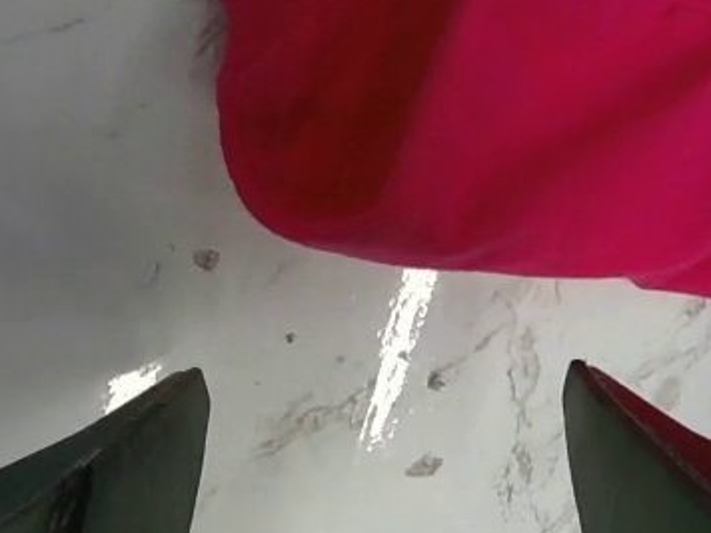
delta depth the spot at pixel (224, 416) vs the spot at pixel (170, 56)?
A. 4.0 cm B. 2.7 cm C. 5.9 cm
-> B
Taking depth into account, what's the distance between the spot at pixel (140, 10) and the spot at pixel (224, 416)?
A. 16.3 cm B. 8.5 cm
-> B
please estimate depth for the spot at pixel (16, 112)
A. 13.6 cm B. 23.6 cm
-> A
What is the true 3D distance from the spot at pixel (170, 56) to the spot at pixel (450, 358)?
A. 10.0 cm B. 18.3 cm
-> A
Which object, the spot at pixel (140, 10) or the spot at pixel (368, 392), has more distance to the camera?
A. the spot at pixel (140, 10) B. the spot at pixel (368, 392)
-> B
